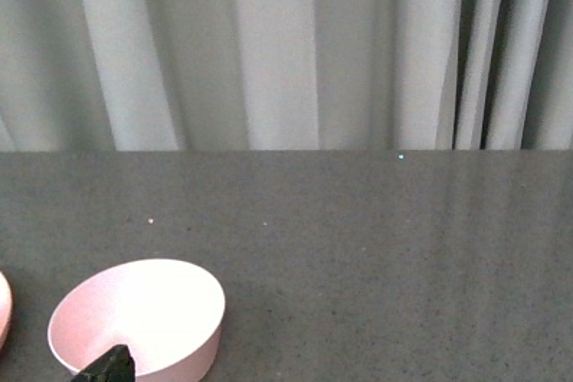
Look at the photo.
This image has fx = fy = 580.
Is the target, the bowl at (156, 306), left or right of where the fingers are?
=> left
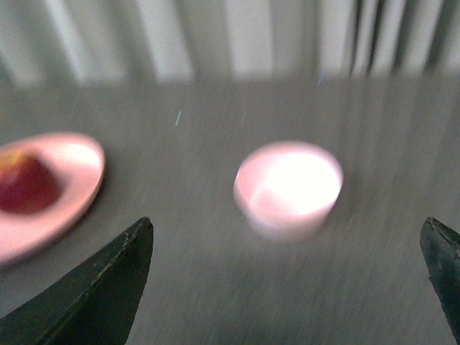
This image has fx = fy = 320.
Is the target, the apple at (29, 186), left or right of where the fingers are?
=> left
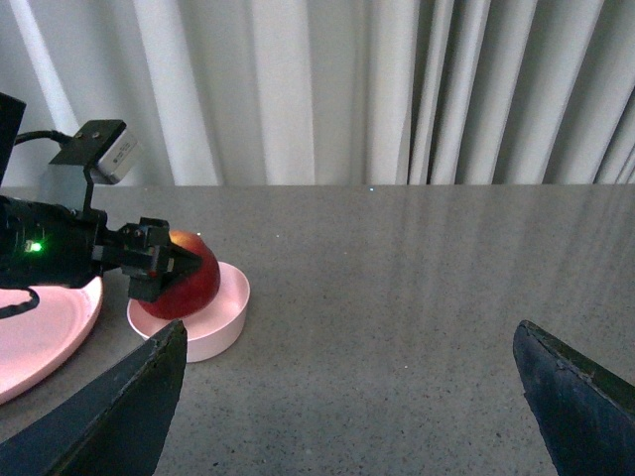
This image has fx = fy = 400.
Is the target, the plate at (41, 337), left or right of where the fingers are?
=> left
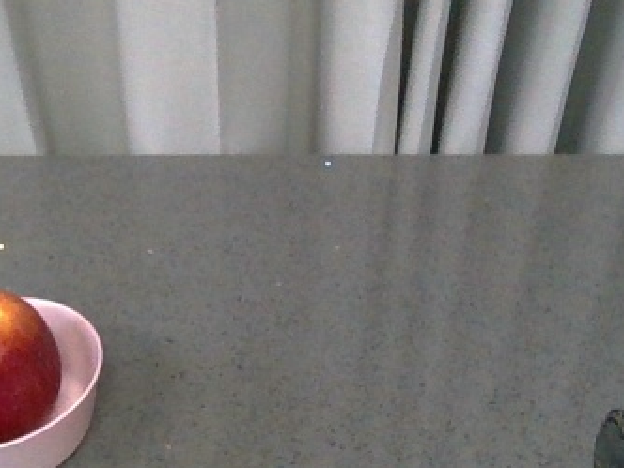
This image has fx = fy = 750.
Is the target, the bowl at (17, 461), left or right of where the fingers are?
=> left
